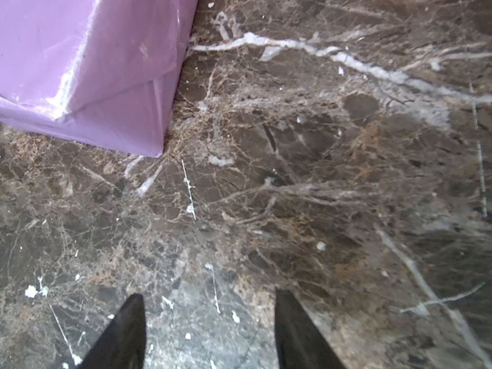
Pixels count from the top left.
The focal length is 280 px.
TCP line-up move for the lilac box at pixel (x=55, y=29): 6.8 centimeters left and 7.5 centimeters up
the lilac box approach-axis distance ahead of gripper: 6.8 centimeters
